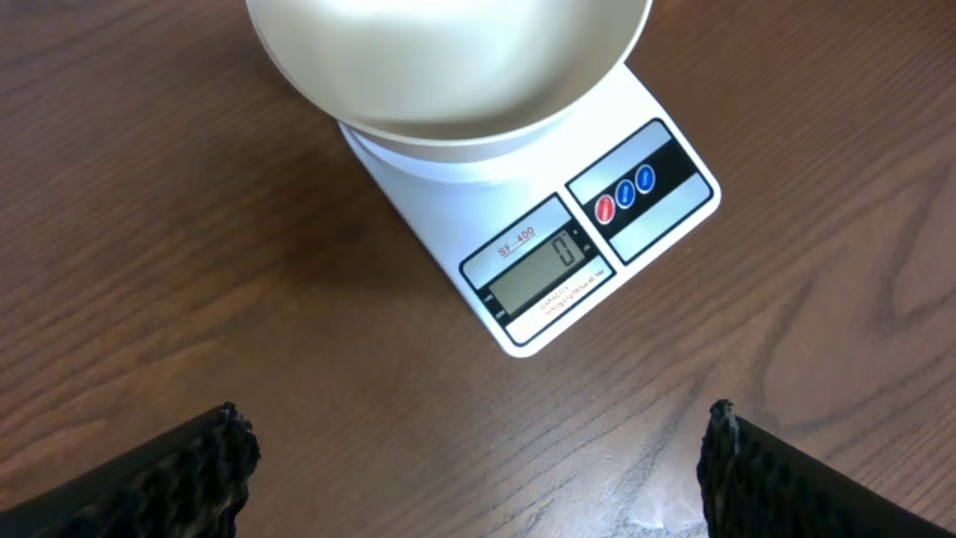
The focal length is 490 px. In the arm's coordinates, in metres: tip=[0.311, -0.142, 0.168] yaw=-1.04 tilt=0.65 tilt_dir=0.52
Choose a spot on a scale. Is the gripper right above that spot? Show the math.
Scale: at (542, 221)
Going straight down, the gripper lands at: (477, 391)
Offset right in the image ≈ 0.034 m
Offset up in the image ≈ 0.090 m
Image right, in the arm's axes = (cos(yaw), sin(yaw)) = (cos(-1.04), sin(-1.04)) = (0.506, -0.862)
Image up, in the arm's axes = (-sin(yaw), cos(yaw)) = (0.862, 0.506)
Move = offset right × image right + offset up × image up = 0.034 × (0.506, -0.862) + 0.090 × (0.862, 0.506) = (0.095, 0.016) m
Target = tip + move = (0.311, -0.142) + (0.095, 0.016) = (0.406, -0.126) m
Length of the move = √(0.095² + 0.016²) = 0.096 m
Lined up (within 0.02 m)? 0.096 ≥ 0.02, so no
